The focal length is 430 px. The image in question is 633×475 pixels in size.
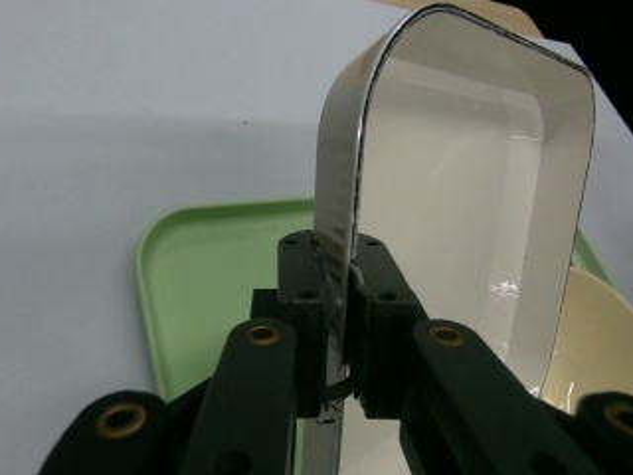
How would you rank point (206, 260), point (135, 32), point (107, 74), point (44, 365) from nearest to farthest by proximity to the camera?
point (44, 365) < point (206, 260) < point (107, 74) < point (135, 32)

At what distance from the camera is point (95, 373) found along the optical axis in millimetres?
185

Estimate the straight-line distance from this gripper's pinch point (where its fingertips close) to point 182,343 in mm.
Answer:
123

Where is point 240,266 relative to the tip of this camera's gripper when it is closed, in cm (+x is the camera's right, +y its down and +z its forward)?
(-4.6, 0.9, 12.5)

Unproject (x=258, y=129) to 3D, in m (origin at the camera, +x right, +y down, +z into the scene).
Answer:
(-0.040, -0.074, 0.292)

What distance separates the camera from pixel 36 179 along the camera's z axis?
8.22 inches

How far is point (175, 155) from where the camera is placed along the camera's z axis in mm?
253

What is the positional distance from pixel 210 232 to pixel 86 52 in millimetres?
139

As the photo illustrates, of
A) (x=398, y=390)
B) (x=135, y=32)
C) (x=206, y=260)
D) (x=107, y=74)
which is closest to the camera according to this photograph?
(x=398, y=390)

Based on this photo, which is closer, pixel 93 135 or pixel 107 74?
pixel 93 135

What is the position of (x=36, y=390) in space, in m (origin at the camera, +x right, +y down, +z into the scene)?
(-0.117, 0.064, 0.172)

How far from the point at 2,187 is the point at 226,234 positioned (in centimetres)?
11.2

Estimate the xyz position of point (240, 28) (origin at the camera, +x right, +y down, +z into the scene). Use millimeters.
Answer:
(-60, -162, 330)

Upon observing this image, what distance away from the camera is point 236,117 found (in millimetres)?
288

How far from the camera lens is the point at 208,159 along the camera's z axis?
0.863 feet

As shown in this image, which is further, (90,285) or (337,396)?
(90,285)

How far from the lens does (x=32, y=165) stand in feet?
0.691

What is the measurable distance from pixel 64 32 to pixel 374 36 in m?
0.274

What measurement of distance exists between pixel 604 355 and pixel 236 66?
1.049 ft

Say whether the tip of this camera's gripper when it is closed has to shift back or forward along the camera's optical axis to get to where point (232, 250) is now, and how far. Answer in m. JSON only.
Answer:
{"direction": "forward", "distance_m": 0.126}

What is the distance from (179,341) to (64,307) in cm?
5.4

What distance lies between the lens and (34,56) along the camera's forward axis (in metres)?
0.237

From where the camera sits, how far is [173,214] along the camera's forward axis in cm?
22.3

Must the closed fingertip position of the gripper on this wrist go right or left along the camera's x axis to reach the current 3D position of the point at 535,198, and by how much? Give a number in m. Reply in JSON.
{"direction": "right", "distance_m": 0.091}

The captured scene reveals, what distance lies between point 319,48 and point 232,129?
135 mm

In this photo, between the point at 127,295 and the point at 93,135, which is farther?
the point at 93,135

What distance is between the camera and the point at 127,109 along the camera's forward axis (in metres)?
0.251
